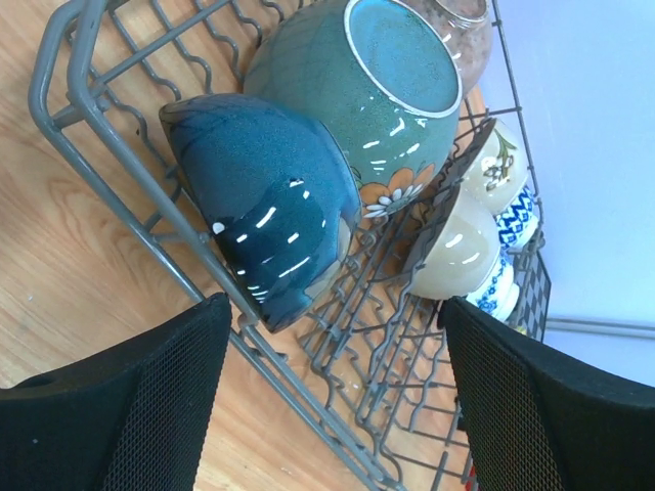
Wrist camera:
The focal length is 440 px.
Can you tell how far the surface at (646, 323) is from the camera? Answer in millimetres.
It's about 900 mm away.
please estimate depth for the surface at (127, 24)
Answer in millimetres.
It's roughly 244 mm from the lens.
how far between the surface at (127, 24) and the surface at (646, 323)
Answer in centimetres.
~105.7 cm
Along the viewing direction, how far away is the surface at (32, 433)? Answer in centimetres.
Somewhere near 5.6 cm.
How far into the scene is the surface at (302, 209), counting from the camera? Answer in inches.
It's roughly 7.1 in from the lens.
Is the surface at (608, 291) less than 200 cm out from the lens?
Yes
